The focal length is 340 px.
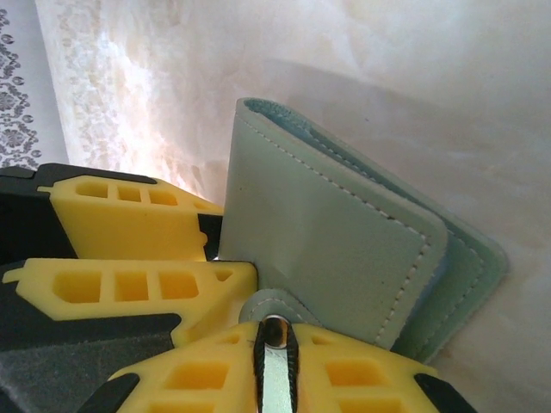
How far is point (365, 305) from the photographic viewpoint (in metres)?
0.075

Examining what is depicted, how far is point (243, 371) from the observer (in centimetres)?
6.5

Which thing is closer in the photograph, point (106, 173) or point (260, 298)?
point (260, 298)

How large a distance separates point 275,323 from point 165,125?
0.452 feet

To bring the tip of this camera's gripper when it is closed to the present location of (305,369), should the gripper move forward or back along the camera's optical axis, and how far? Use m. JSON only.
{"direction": "back", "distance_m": 0.028}

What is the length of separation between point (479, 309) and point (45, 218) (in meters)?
0.123

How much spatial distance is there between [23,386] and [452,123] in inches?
3.97

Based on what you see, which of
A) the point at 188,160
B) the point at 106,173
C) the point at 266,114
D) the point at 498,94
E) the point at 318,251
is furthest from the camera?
the point at 188,160

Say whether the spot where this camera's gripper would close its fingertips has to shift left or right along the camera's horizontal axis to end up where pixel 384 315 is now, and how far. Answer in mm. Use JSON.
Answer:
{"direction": "right", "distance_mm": 22}

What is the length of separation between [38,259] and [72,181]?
43 mm

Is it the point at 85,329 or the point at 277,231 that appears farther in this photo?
the point at 277,231

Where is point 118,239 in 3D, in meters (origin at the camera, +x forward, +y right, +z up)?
(0.118, -0.055, -0.010)

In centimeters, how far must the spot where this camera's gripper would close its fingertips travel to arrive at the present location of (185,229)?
5.4

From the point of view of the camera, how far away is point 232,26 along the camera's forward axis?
119 mm

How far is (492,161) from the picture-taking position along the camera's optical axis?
0.064 metres

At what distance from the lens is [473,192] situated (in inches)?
2.65

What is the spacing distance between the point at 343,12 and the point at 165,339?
0.088 metres

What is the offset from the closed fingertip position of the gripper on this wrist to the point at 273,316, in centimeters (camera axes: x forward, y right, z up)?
(0.1, -0.1, 0.6)

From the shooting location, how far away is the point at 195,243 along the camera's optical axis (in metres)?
0.130

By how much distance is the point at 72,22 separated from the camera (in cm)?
31.9

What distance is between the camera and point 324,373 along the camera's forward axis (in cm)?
6.4

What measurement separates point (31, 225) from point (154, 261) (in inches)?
1.83

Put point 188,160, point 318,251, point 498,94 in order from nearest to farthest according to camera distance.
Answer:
point 498,94, point 318,251, point 188,160

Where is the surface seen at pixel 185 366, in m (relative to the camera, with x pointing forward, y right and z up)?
(0.070, -0.019, -0.033)

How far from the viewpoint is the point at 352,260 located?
0.075m

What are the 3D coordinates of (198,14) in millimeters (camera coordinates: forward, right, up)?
(135, -31, 79)

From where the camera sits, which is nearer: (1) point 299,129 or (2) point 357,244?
(2) point 357,244
